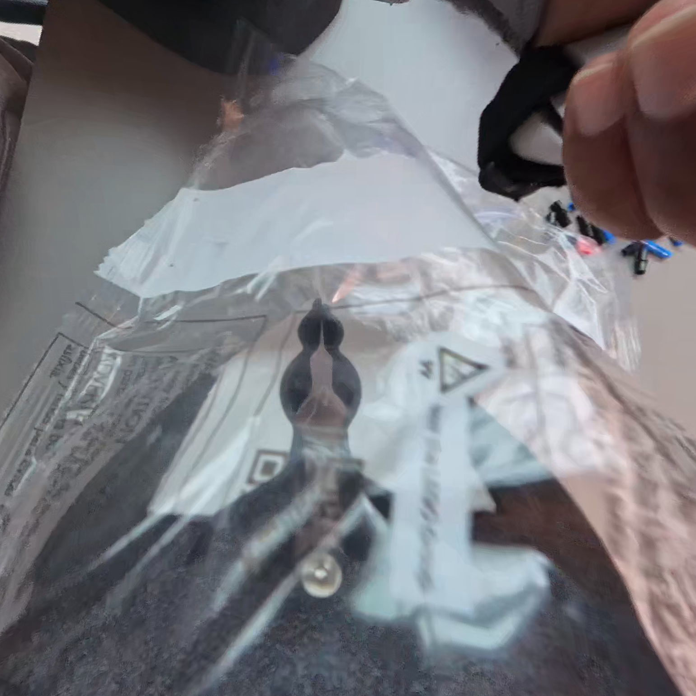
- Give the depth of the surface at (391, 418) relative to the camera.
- 0.084 m.
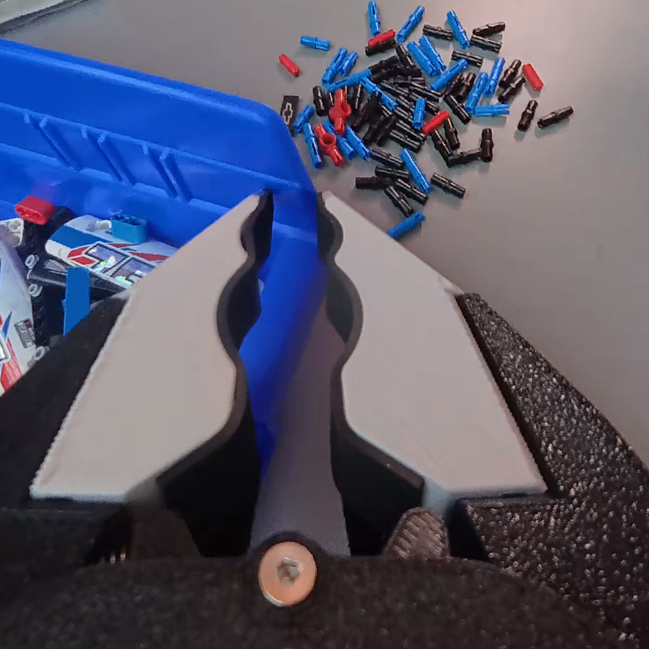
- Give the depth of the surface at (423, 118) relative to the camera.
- 0.226 m.
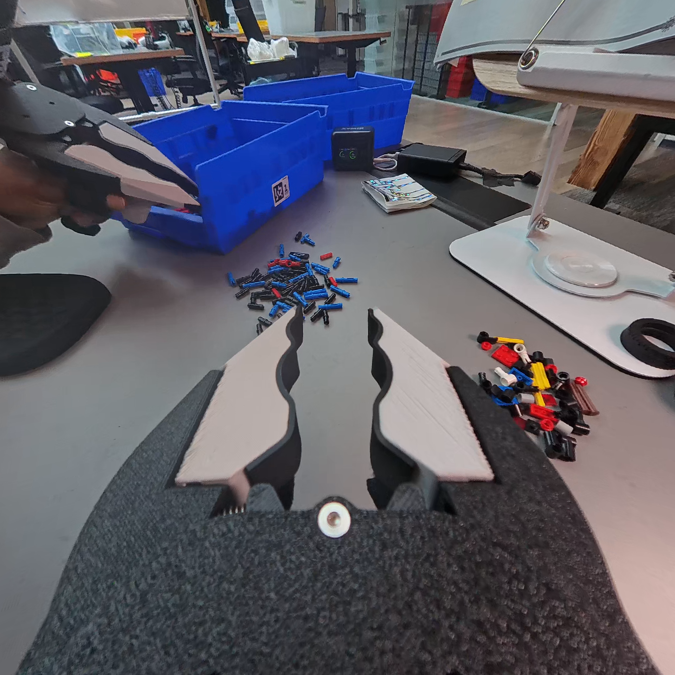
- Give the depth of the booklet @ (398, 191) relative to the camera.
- 0.435 m.
